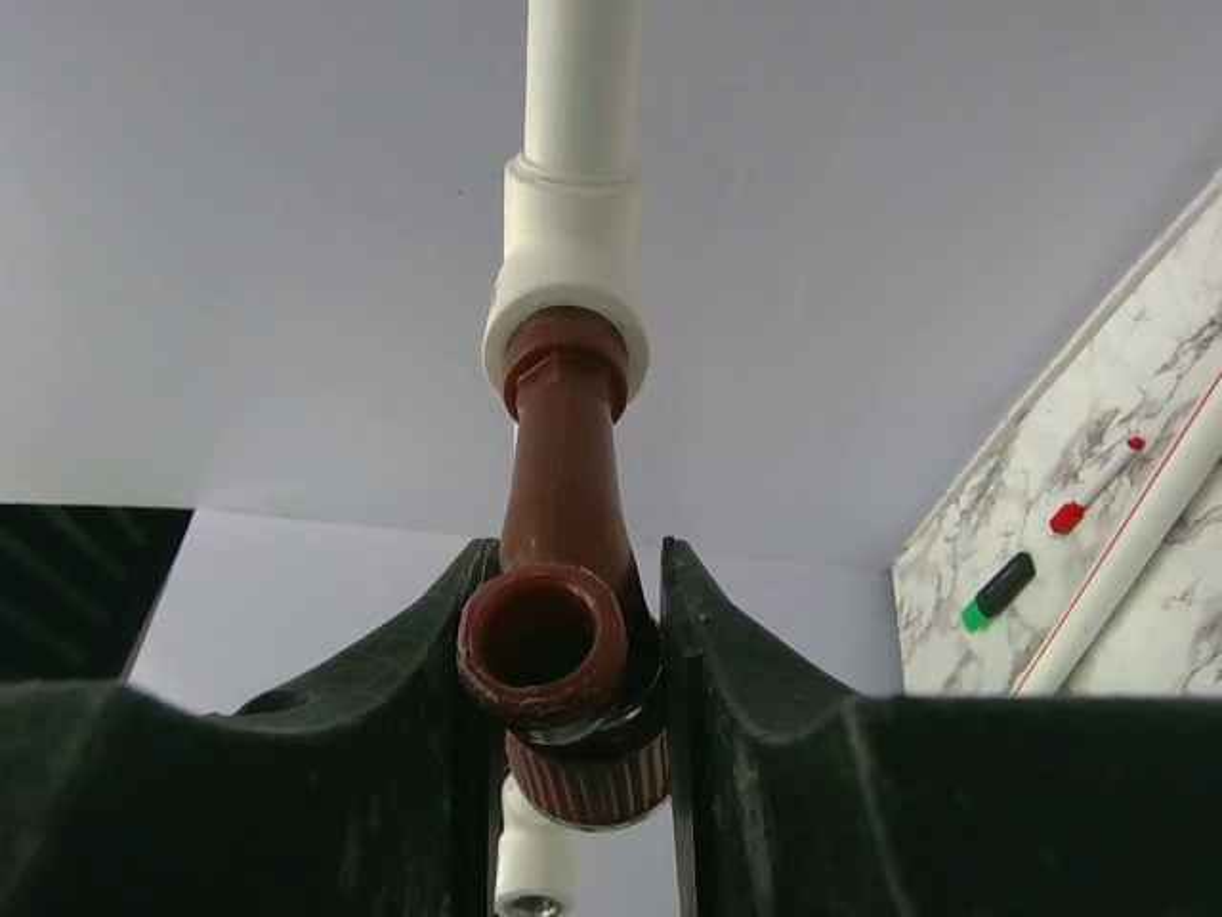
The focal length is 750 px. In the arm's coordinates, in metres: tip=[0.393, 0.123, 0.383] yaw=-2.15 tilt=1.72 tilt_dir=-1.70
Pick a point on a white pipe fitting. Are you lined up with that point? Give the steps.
White pipe fitting: at (569, 182)
Spot straight below the gripper: right of the picture
Error right in the picture ≈ 0.087 m (as if seen from straight overhead; perspective puts the point's pixel left of the landing spot)
Error up in the picture ≈ 0.002 m
Picture right, in the arm's axes = (cos(yaw), sin(yaw)) = (cos(-2.15), sin(-2.15)) = (-0.547, -0.837)
Picture up, in the arm's axes = (-sin(yaw), cos(yaw)) = (0.837, -0.547)
Move = error right * picture right + error up * picture up = 0.087 * (-0.547, -0.837) + 0.002 * (0.837, -0.547) = (-0.046, -0.074) m
New position = tip + move = (0.393, 0.123) + (-0.046, -0.074) = (0.347, 0.049) m
Distance to move = sqrt((-0.046)^2 + (-0.074)^2) = 0.087 m
Lined up (within 0.02 m)? 0.087 >= 0.02, so no
